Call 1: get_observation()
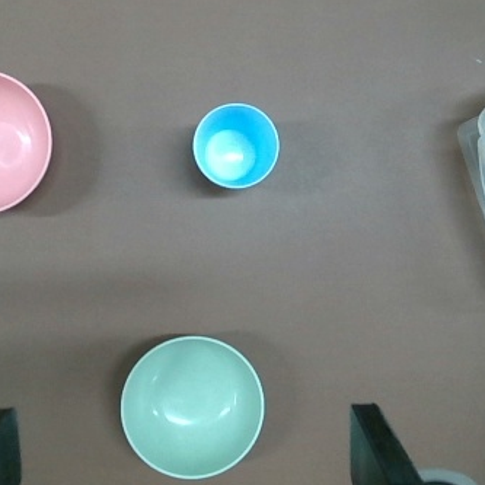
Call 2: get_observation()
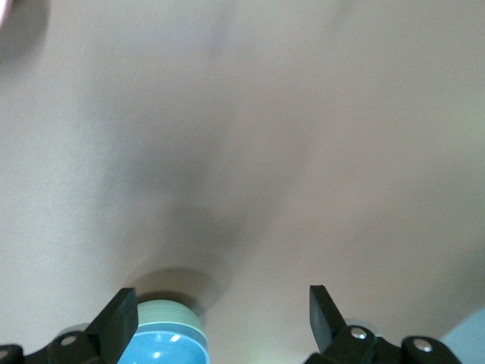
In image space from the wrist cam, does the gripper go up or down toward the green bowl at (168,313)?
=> Down.
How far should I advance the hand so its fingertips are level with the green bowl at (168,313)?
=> About 19.1 centimetres.
